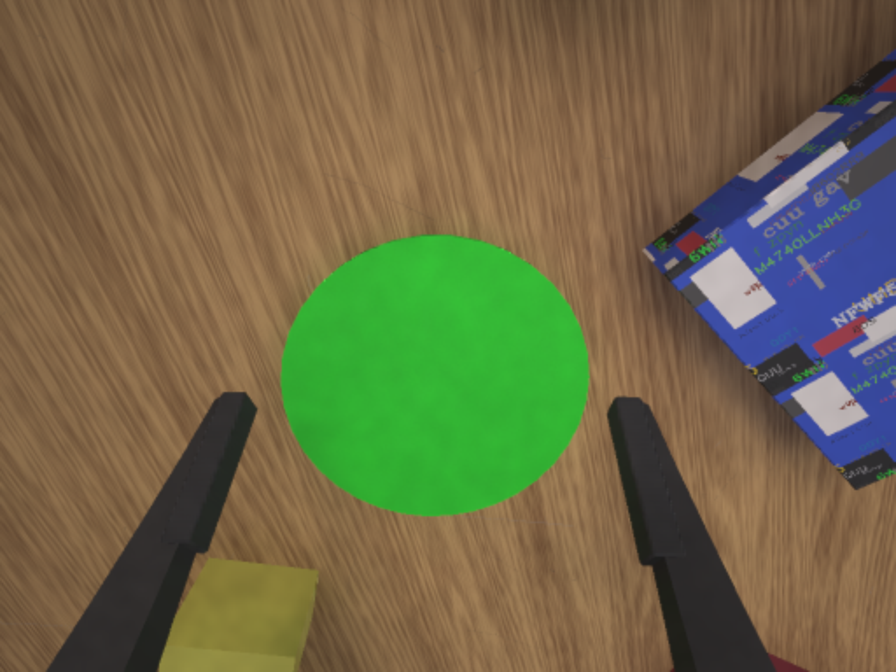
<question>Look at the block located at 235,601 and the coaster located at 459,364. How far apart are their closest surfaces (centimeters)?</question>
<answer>About 4.1cm.</answer>
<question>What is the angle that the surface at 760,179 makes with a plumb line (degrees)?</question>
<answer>About 0°.</answer>
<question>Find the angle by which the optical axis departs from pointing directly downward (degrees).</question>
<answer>About 19°.</answer>
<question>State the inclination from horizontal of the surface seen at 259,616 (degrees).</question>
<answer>About 90°.</answer>
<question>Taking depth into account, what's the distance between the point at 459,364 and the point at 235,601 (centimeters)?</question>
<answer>About 11.4cm.</answer>
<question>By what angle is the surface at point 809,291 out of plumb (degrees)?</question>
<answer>About 77°.</answer>
